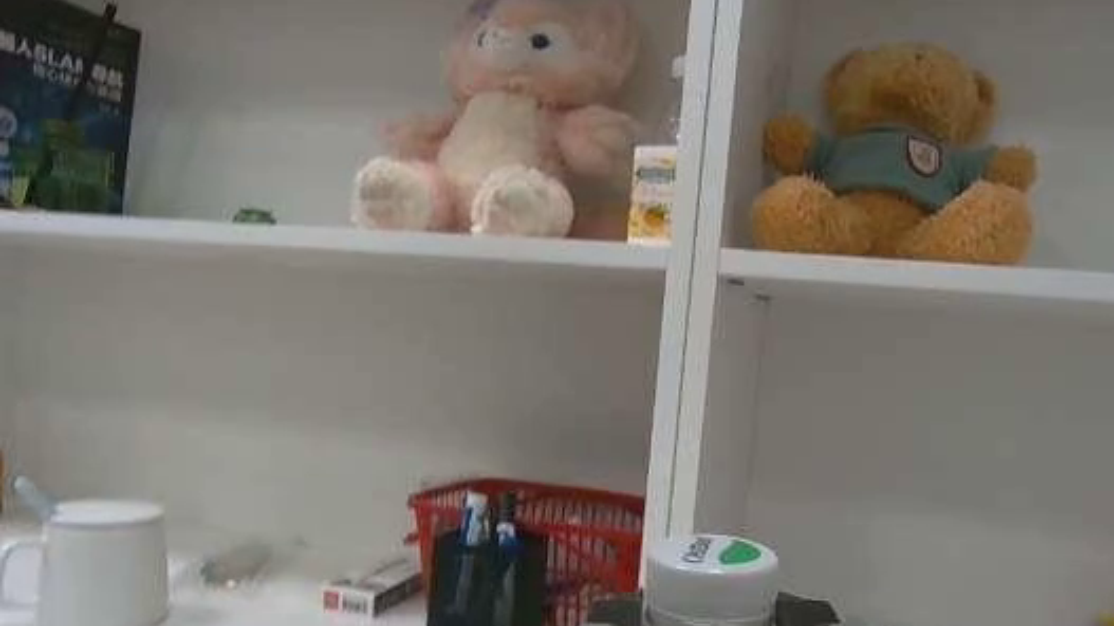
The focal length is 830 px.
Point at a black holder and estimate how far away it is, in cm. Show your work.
Pixel: (470, 601)
Edge pixels: (429, 602), (543, 606)
Apparent size = √((543 - 429)² + (606 - 602)²) = 114 px
Real size ≈ 8.8 cm
Depth = focal length · real size / apparent size = 830 · 8.8 / 114 = 64.1 cm
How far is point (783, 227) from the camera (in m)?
0.59
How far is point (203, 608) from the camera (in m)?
0.74
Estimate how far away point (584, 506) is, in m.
0.88
